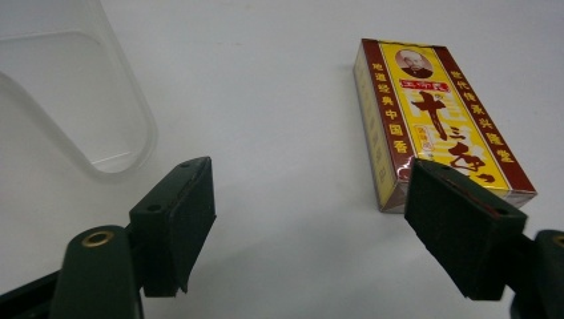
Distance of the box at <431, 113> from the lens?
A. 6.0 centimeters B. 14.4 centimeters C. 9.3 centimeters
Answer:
B. 14.4 centimeters
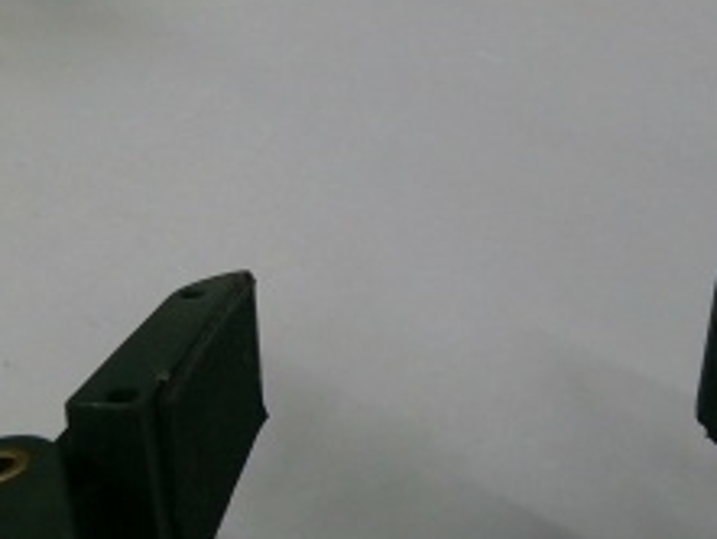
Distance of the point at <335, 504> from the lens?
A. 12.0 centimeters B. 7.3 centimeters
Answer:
A. 12.0 centimeters
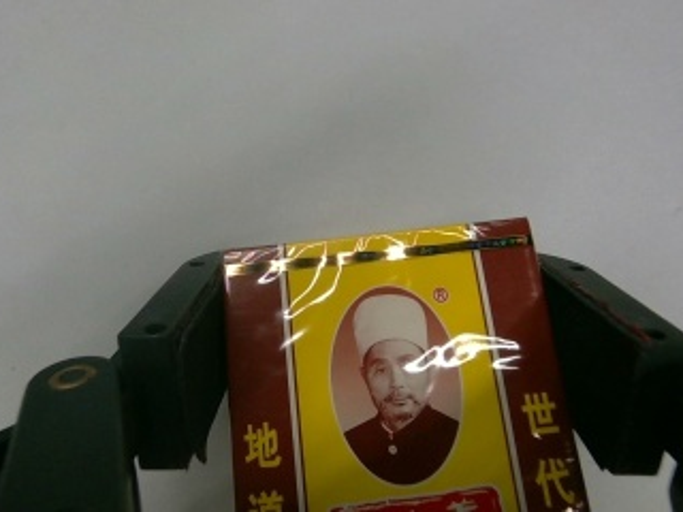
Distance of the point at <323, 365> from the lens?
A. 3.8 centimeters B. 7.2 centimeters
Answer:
B. 7.2 centimeters
